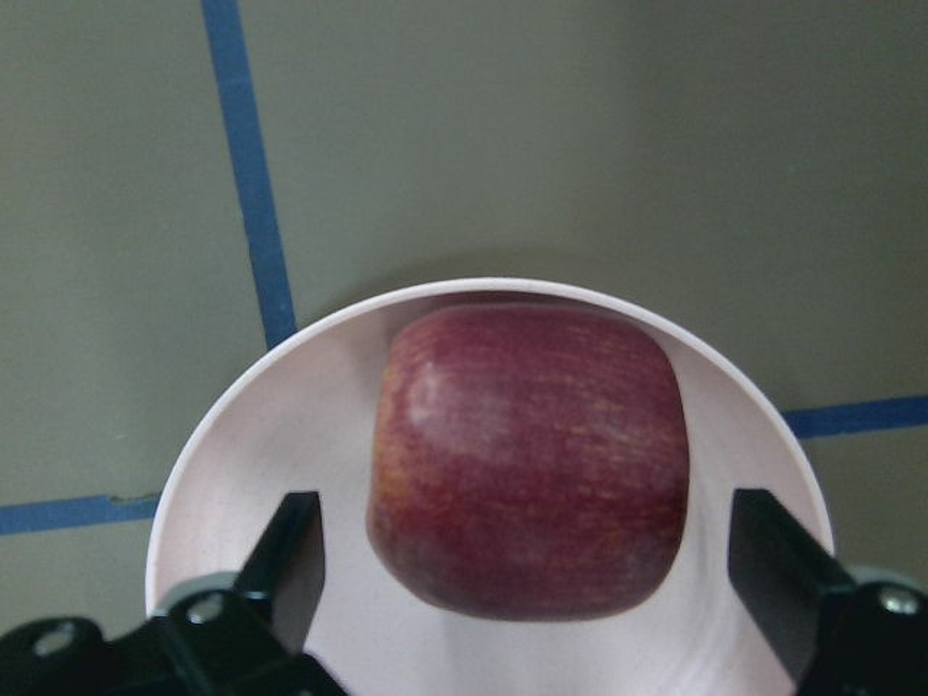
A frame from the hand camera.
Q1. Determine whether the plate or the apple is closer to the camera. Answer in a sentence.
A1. Of the two, the plate and the apple, the one nearest the camera is the apple.

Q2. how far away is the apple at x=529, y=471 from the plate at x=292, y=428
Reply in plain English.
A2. Straight-line distance, the plate at x=292, y=428 to the apple at x=529, y=471: 0.093 meters.

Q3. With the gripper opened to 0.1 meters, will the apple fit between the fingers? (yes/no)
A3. yes

